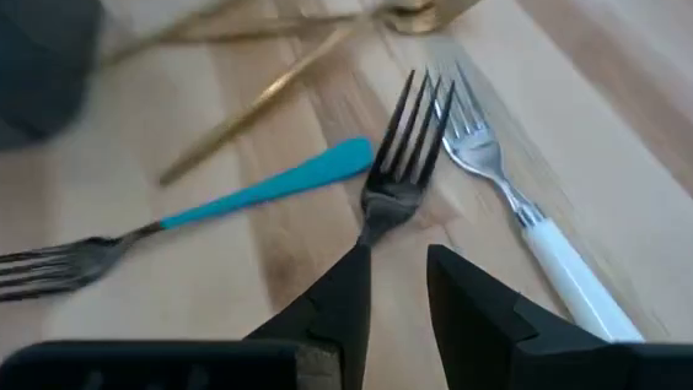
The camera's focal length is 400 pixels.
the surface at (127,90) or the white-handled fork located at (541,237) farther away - the surface at (127,90)
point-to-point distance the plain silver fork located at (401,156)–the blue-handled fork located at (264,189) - 0.063 metres
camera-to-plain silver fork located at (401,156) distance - 0.181 metres
